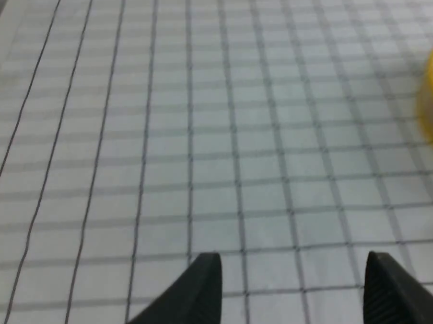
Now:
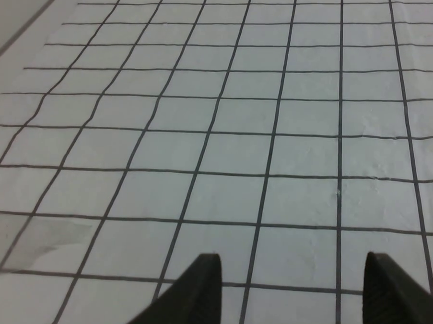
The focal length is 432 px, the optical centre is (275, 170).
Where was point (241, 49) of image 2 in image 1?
[149, 160]
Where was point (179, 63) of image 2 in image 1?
[94, 183]
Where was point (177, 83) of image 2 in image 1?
[95, 208]
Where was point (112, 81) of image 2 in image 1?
[33, 211]
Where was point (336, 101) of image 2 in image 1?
[234, 216]
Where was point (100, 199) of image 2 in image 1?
out of view
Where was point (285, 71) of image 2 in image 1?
[190, 185]
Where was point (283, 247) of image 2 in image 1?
out of view
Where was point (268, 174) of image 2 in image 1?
hidden
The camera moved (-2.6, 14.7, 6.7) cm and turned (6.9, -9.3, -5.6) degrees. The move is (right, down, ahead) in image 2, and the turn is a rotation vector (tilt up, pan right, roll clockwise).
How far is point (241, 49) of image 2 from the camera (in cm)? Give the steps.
Match in image 1: (149, 160)
Lens distortion: small
Without the rotation = (149, 160) rotated by (-6.9, 9.3, 5.6) degrees = (221, 203)
Parallax in y = 203 − 49 = 154 px
Pixels from centre = 203 − 170 = 33 px
Depth = (focal length × move down − pixels from centre × move ahead) / parallax = (432 × 14.7 − 33 × 6.7) / 154 = (6350.4 − 221.1) / 154 = 6129.3 / 154 = 39.8 cm
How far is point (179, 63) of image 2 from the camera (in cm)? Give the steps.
Match in image 1: (94, 183)
Lens distortion: small
Without the rotation = (94, 183) rotated by (-6.9, 9.3, 5.6) degrees = (168, 220)
Parallax in y = 220 − 63 = 157 px
Pixels from centre = 220 − 170 = 50 px
Depth = (focal length × move down − pixels from centre × move ahead) / parallax = (432 × 14.7 − 50 × 6.7) / 157 = (6350.4 − 335) / 157 = 6015.4 / 157 = 38.3 cm
